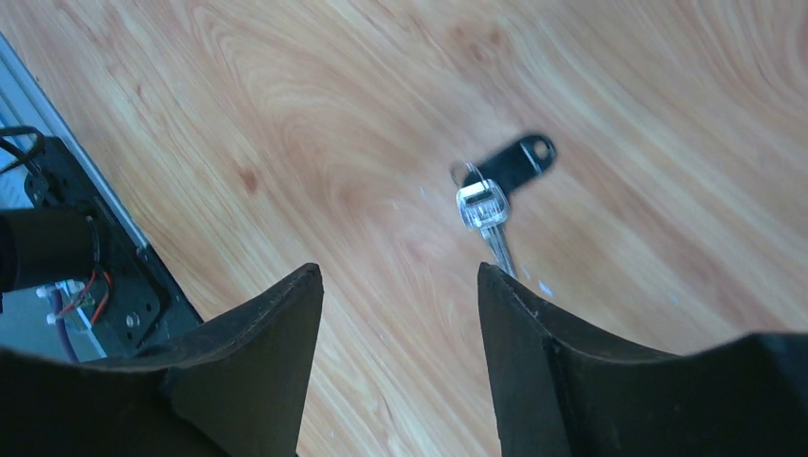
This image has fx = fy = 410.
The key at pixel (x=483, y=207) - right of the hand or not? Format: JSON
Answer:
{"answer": true}
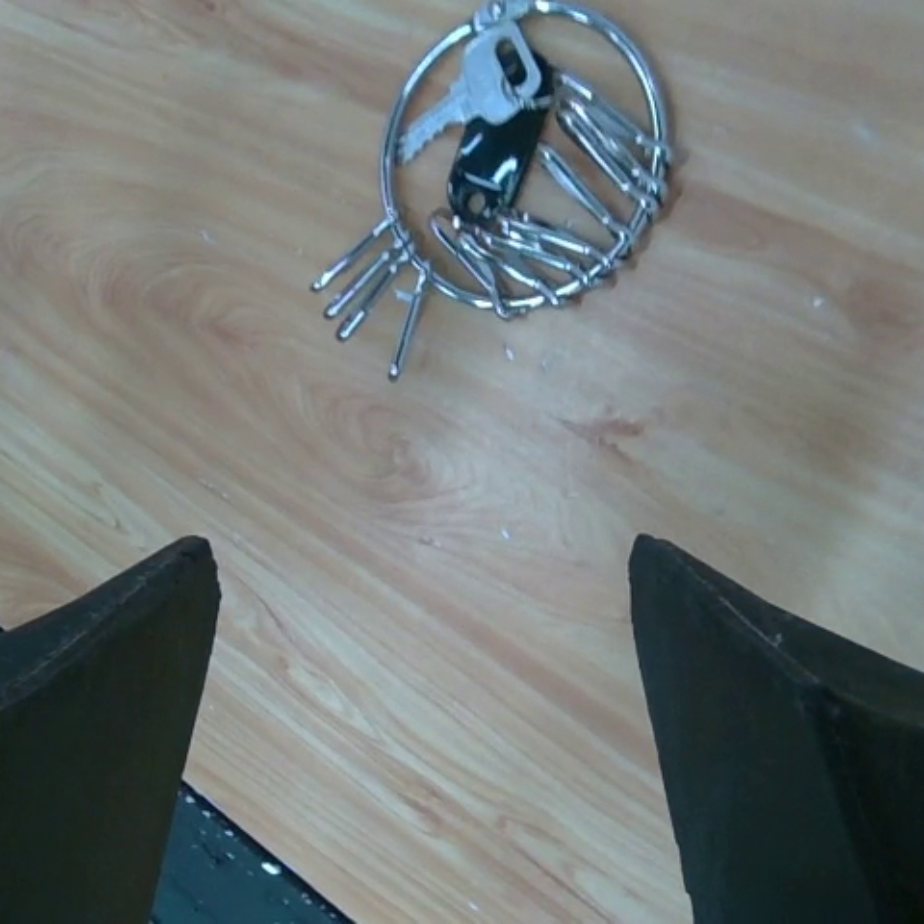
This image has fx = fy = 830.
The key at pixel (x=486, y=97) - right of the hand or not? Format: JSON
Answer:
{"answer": true}
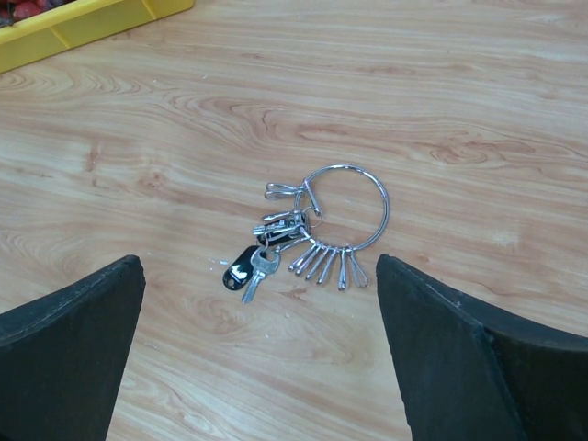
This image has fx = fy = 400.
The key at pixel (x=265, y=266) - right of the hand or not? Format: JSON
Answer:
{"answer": true}
